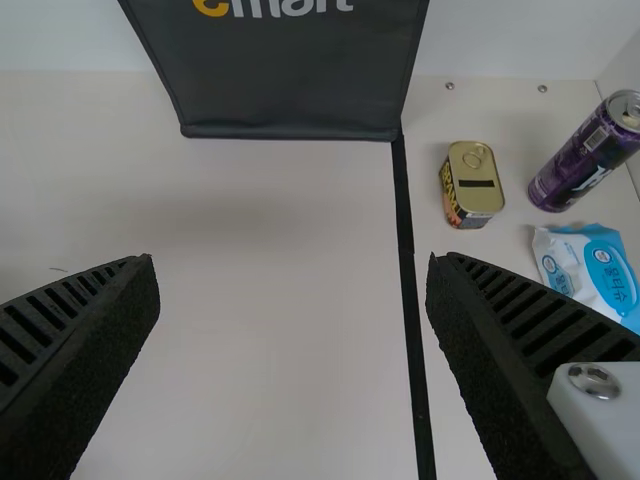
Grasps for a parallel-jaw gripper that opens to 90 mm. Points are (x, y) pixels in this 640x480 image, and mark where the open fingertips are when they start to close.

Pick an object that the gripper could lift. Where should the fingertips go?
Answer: [[433, 206], [507, 212]]

